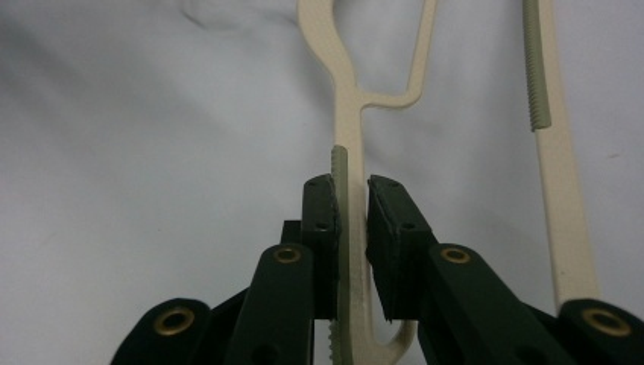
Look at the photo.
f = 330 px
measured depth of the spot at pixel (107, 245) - 151mm
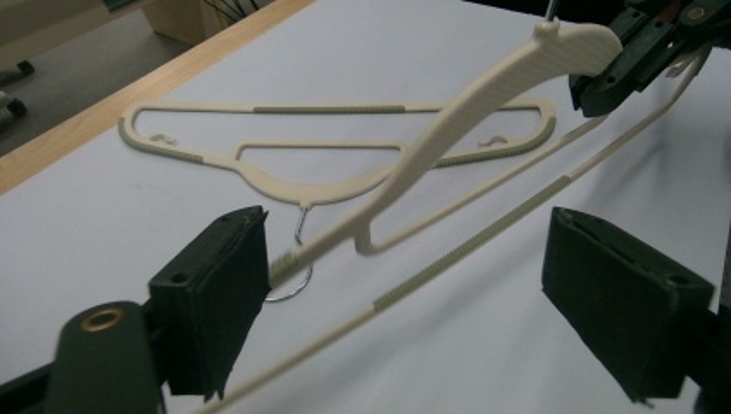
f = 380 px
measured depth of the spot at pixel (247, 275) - 83mm
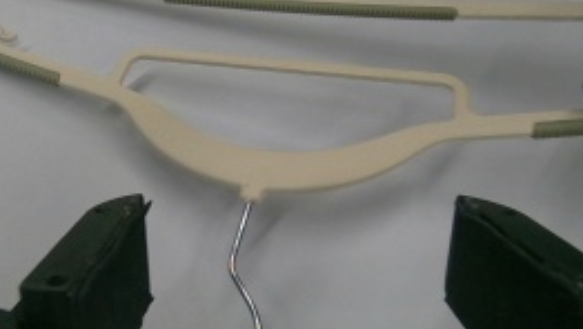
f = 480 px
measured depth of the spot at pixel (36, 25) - 255mm
